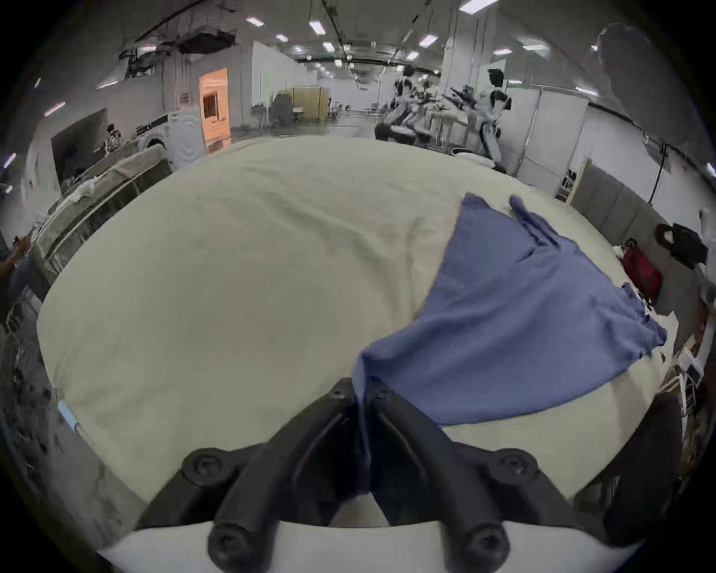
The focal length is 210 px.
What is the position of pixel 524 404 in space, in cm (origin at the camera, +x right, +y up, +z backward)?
(13.7, -9.7, -12.1)

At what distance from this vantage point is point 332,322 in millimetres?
150

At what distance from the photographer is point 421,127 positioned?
3.69 metres

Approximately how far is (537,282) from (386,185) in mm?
295

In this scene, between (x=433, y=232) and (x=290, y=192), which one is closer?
(x=433, y=232)

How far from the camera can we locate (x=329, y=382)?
0.12m

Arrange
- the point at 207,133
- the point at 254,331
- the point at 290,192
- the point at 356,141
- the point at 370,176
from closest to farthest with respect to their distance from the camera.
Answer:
the point at 254,331 < the point at 290,192 < the point at 370,176 < the point at 356,141 < the point at 207,133

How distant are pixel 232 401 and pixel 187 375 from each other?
0.04 m

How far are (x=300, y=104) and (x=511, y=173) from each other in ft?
21.01

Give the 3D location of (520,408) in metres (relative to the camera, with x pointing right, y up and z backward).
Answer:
(0.131, -0.098, -0.120)

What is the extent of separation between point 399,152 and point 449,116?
3394 millimetres

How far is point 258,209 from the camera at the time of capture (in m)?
0.26

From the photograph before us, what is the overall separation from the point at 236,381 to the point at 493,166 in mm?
2859

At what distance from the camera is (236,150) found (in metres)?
0.60

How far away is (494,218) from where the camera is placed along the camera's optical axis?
0.31 metres

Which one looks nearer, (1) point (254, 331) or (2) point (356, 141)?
(1) point (254, 331)

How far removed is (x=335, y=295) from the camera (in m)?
0.17

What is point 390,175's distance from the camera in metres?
0.41

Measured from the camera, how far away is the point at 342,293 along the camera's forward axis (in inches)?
6.67

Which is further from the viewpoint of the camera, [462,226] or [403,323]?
[462,226]

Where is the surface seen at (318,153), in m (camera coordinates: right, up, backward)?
(-0.115, 0.387, -0.526)

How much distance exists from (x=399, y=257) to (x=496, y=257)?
0.13 metres

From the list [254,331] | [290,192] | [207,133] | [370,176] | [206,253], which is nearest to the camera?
[254,331]
